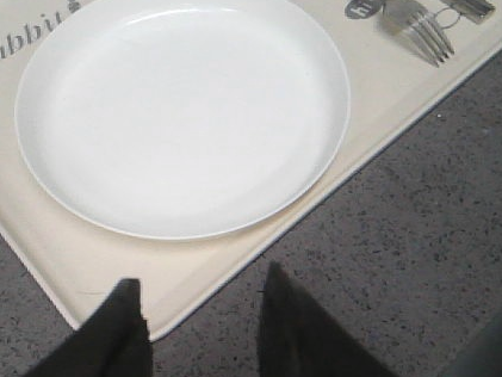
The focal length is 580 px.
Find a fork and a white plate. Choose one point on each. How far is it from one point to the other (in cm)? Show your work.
Fork: at (403, 14), depth: about 35.0 cm
White plate: at (183, 105), depth: about 34.1 cm
Offset across the image: about 14.2 cm
Depth offset = 35.0 - 34.1 = 0.9 cm
Total distance = sqrt(offset across the image^2 + depth offset^2) = sqrt(14.2^2 + 0.9^2) = 14.2 cm
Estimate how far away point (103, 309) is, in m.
0.103
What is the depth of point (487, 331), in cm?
26.9
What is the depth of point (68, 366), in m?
0.083
